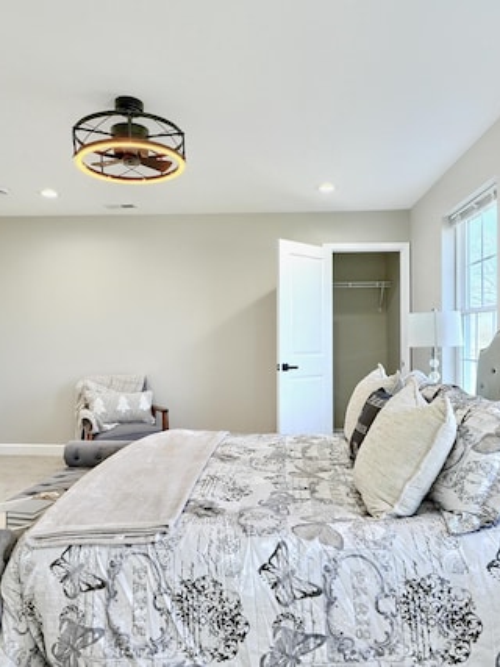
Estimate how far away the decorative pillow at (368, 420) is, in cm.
218.8
